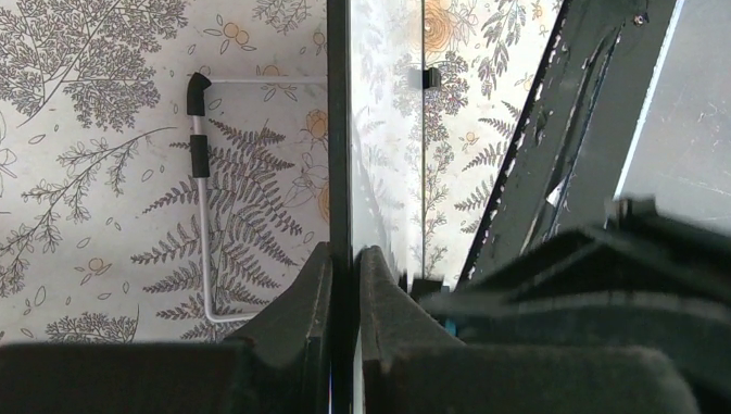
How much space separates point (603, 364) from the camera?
0.112 ft

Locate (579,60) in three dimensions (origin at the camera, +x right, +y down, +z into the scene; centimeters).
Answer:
(18.8, -12.9, 40.8)

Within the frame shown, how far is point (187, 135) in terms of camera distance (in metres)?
0.281

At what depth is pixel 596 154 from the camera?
42.1cm

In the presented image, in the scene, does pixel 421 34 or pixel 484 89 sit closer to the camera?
pixel 421 34

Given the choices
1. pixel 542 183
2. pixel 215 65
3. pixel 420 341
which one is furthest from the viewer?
pixel 542 183

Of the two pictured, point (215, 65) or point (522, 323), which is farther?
point (215, 65)

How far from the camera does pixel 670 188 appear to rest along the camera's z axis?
46.5 centimetres

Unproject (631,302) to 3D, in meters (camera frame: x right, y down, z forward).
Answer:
(0.080, 0.029, 0.143)

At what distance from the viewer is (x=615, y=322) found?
0.482 feet

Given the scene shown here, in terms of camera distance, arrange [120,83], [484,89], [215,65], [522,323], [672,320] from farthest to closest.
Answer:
[484,89] → [215,65] → [120,83] → [522,323] → [672,320]

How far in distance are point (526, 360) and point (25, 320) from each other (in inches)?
11.80

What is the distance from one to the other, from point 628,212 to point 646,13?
348 millimetres

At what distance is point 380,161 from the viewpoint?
6.68 inches

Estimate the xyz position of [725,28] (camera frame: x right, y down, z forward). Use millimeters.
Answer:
(380, -188, 491)

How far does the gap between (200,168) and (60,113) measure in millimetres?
80

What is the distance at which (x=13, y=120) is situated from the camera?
0.802 ft

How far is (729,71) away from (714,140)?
0.257 ft

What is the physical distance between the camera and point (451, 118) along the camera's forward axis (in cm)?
35.9

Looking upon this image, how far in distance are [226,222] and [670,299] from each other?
0.236 m

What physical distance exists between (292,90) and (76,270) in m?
0.168

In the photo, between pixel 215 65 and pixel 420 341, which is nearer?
pixel 420 341

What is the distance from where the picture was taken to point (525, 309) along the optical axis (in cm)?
17.4
